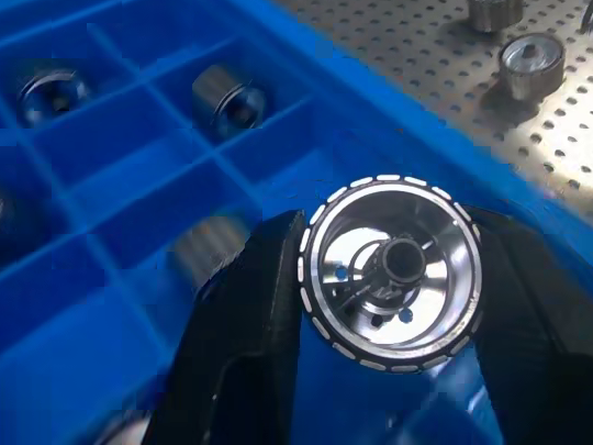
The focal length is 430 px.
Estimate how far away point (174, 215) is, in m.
0.172
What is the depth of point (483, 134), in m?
0.245
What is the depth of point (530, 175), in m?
0.226
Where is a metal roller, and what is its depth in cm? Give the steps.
Pixel: (494, 0)
Endpoints: (469, 6), (523, 6)
Apparent span = 523 - 469 = 54 px
Real span ~ 3.6 cm
Distance = focal length * real span / apparent span = 430 * 3.6 / 54 = 28.7 cm
